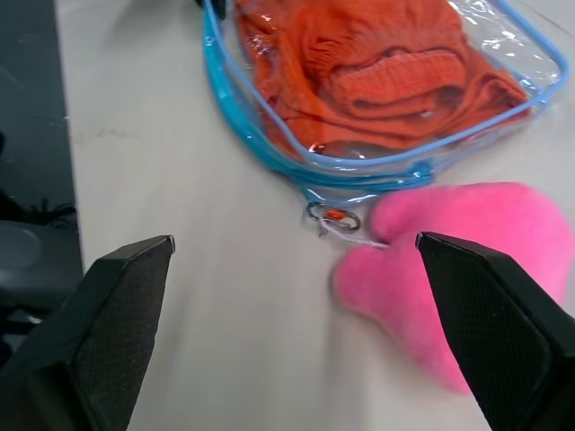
Quick sanity check: the spot at (206, 56) more than 11 centimeters out from the camera? True or false?
True.
Find the distance between the spot at (124, 268) and the camera. Report lengths in cm.
7.2
which of the spot at (289, 410) and the spot at (544, 142) does the camera see from farther away
spot at (544, 142)
Work out how far the spot at (97, 73) is from the camera's viewpoint. Report lengths in cm.
29.1
In this picture, how far from the camera is the spot at (292, 281) (cm)?
19.2
What's the range from the camera to the spot at (135, 377) (cm)?
7.4
